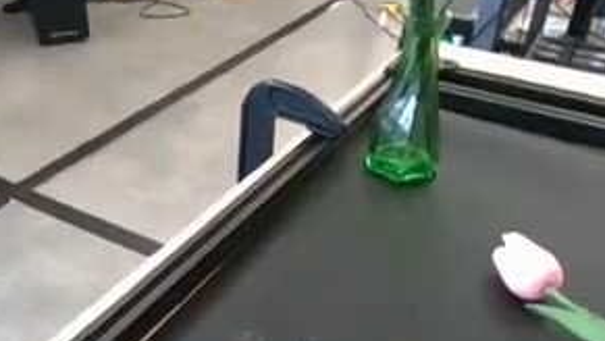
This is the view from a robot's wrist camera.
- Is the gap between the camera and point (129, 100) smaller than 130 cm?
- no
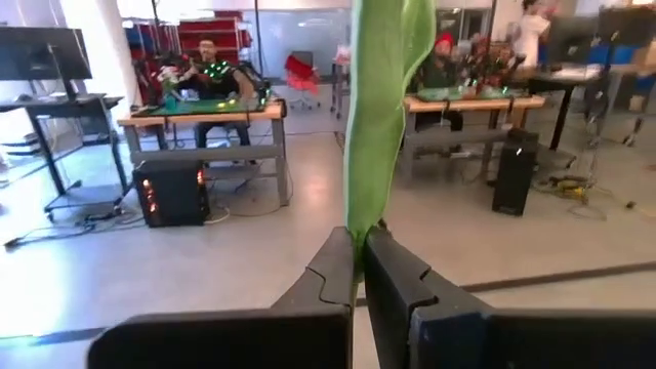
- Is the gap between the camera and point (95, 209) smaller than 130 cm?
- no
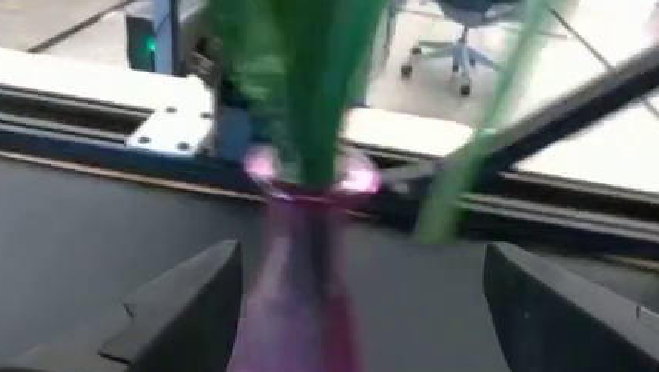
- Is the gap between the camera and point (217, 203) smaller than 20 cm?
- no
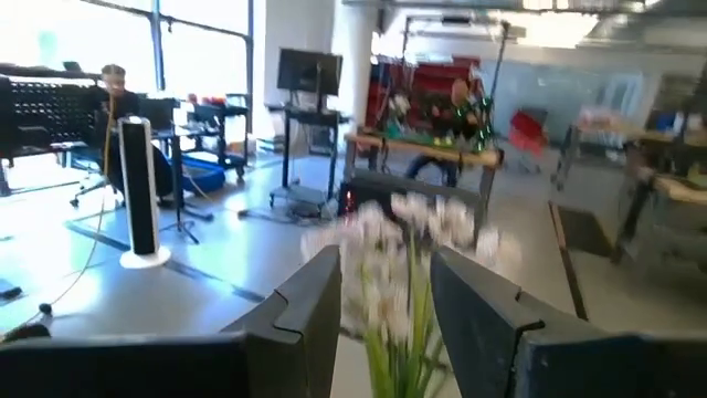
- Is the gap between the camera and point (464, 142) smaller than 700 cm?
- yes
